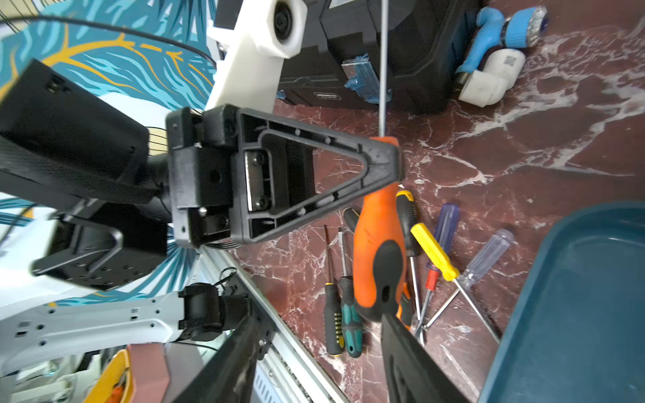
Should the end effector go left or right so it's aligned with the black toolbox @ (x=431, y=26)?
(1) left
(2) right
2
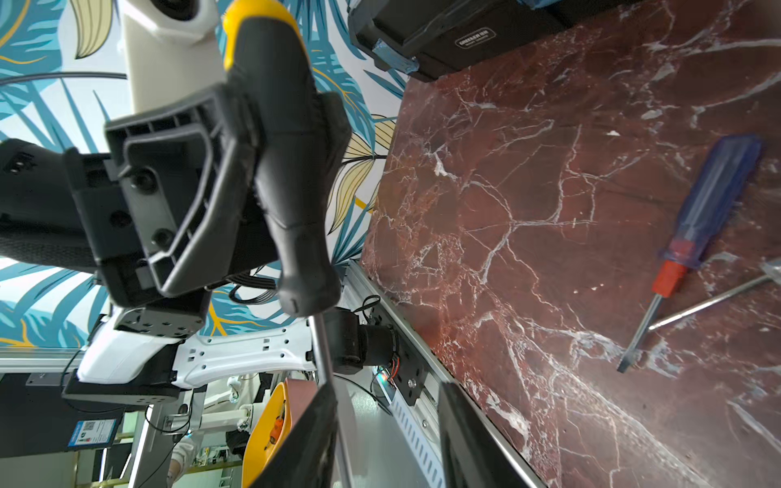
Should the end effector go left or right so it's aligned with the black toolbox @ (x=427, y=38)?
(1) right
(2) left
1
